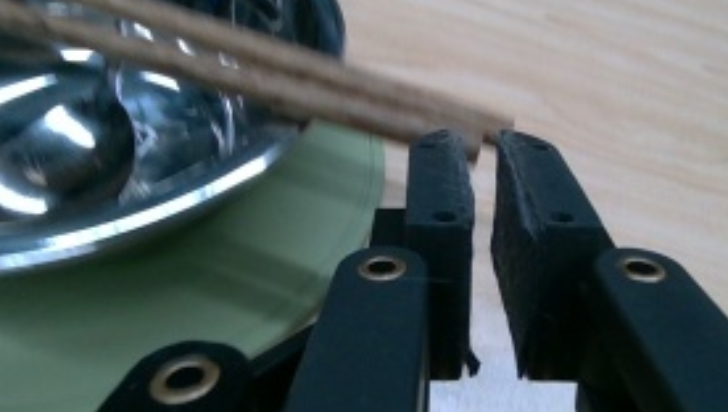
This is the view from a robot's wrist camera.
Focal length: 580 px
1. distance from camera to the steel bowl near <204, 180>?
Maybe 10.9 cm.
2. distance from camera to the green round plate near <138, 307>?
Maybe 14.5 cm.
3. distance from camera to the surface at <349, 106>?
Maybe 10.6 cm.
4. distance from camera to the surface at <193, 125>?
Maybe 17.2 cm.
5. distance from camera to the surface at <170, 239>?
Maybe 15.6 cm.
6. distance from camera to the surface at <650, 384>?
Maybe 5.4 cm.
